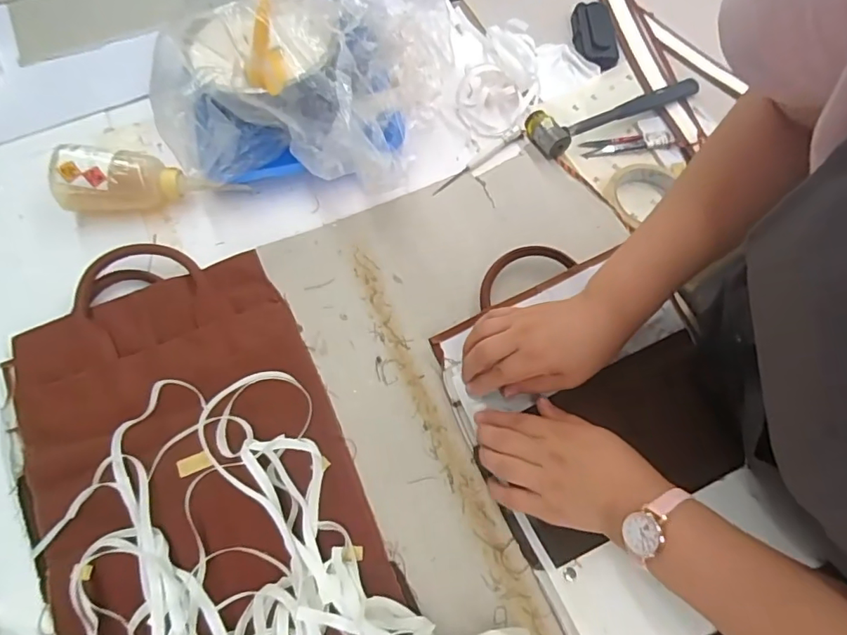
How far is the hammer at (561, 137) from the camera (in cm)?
59.6
